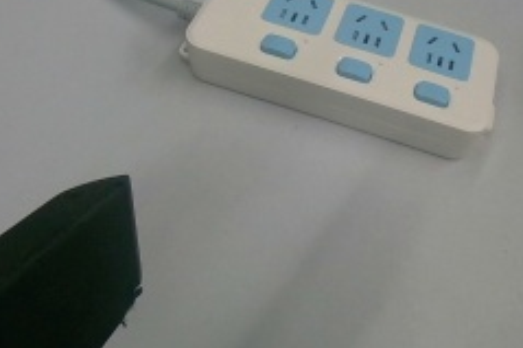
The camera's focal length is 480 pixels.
the power strip at x=366, y=66 longest dimension: 17 cm
